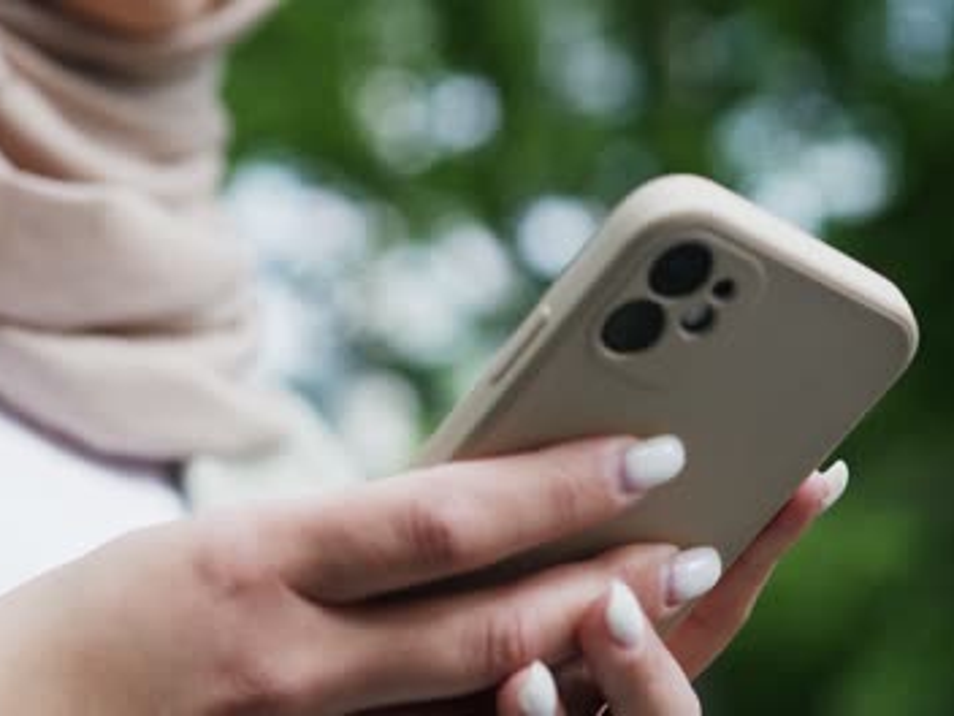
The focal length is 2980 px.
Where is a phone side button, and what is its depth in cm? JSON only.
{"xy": [521, 343], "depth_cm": 59.2}
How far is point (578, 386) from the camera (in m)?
0.589
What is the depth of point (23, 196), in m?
0.776
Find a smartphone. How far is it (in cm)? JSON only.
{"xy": [692, 362], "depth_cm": 60.0}
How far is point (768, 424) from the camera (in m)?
0.618
